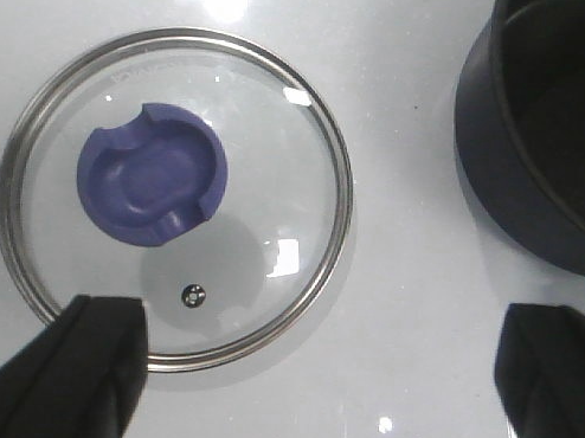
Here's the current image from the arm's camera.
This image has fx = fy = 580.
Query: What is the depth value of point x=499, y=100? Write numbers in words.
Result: Eight inches
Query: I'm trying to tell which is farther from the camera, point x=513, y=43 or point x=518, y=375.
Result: Point x=513, y=43
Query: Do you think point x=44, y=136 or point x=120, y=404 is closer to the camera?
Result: Point x=120, y=404
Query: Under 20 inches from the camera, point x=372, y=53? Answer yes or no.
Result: Yes
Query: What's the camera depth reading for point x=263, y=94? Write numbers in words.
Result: Twelve inches
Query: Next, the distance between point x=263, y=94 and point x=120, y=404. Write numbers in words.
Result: Nine inches
